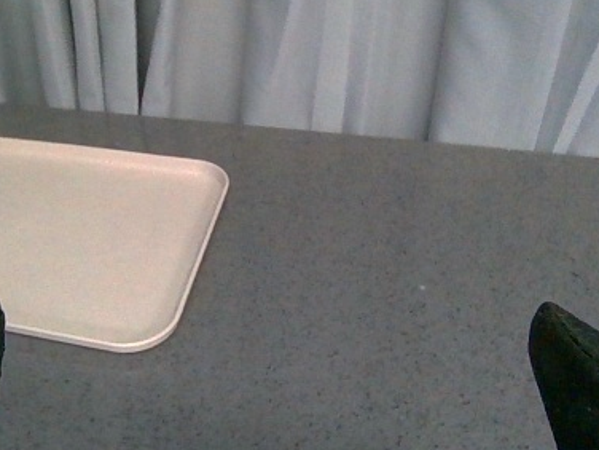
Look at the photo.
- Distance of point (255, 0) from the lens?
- Approximately 57.1 cm.
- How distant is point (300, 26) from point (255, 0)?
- Approximately 4.8 cm.
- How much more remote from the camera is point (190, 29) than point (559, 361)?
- Approximately 51.1 cm.
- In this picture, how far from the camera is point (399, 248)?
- Approximately 50.9 cm.
